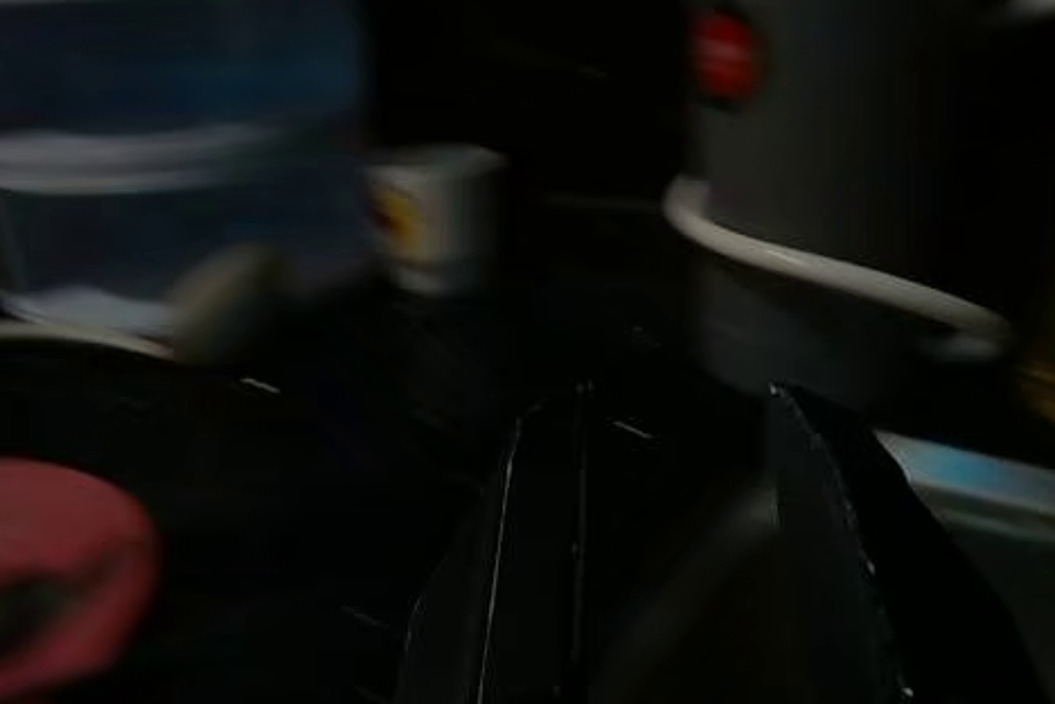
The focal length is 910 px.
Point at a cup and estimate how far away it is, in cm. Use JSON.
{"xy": [431, 220], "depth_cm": 55.5}
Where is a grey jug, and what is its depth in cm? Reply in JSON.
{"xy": [855, 86], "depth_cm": 36.3}
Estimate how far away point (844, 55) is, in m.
0.36
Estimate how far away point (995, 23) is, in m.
0.37
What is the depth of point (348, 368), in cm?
47.4
